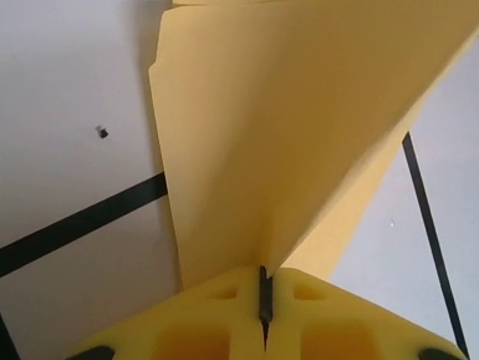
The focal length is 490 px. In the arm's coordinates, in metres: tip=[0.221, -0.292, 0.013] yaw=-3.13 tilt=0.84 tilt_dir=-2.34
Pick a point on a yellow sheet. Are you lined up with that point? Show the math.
Yellow sheet: at (290, 79)
Spot straight below the gripper: (251, 288)
Offset right in the image ≈ 0.003 m
Offset up in the image ≈ 0.041 m
Image right, in the arm's axes = (cos(yaw), sin(yaw)) = (cos(-3.13), sin(-3.13)) = (-1.000, -0.012)
Image up, in the arm's axes = (-sin(yaw), cos(yaw)) = (0.012, -1.000)
Move = offset right × image right + offset up × image up = 0.003 × (-1.000, -0.012) + 0.041 × (0.012, -1.000) = (-0.003, -0.041) m
Goal = tip + move = (0.221, -0.292) + (-0.003, -0.041) = (0.218, -0.333) m
Length of the move = √((-0.003)² + (-0.041)²) = 0.041 m
Lined up (within 0.02 m)? 0.041 ≥ 0.02, so no
